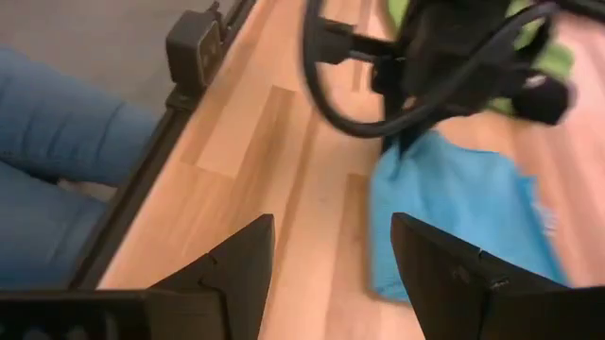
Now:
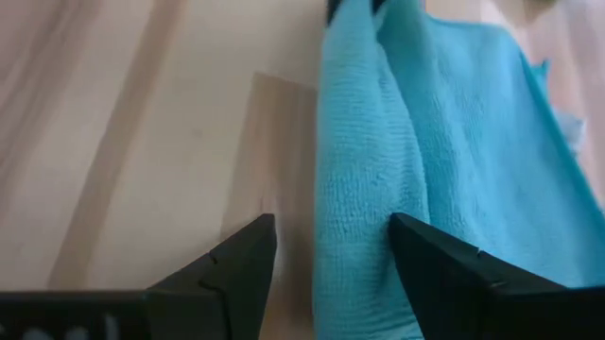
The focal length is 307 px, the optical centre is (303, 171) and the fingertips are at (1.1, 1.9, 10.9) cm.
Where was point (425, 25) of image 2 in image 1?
[445, 152]
